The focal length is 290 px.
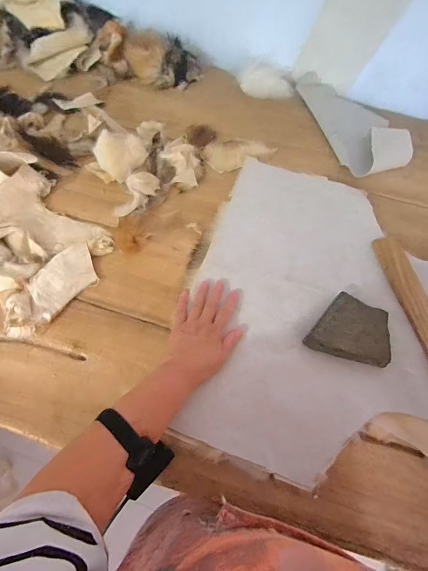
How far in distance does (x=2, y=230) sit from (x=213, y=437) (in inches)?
19.71

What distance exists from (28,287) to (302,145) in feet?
2.072

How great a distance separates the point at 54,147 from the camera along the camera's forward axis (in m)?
0.612

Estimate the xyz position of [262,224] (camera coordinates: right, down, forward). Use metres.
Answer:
(0.095, -0.120, 0.574)

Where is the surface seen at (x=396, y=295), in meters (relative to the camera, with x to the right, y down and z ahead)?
(0.325, 0.017, 0.519)

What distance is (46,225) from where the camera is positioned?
21.55 inches

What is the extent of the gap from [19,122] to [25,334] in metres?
0.448

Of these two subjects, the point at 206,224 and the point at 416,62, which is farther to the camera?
the point at 416,62

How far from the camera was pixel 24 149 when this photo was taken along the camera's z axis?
59.2 cm

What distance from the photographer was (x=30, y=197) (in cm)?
56.2

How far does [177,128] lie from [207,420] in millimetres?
633

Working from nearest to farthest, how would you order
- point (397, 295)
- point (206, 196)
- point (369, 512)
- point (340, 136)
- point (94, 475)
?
point (94, 475), point (369, 512), point (397, 295), point (206, 196), point (340, 136)

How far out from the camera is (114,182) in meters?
0.610

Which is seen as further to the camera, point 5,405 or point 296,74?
point 296,74

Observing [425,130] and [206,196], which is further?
[425,130]

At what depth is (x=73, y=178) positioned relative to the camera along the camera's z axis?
2.000 feet

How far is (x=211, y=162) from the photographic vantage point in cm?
64.2

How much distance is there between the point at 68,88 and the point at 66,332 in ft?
1.979

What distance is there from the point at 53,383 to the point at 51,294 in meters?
0.144

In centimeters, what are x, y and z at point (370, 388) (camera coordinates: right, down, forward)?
(24.3, 16.0, 45.2)

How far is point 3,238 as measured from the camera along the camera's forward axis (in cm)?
52.7

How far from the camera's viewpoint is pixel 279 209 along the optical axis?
0.592 metres

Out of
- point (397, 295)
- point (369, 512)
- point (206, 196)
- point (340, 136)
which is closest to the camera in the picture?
point (369, 512)
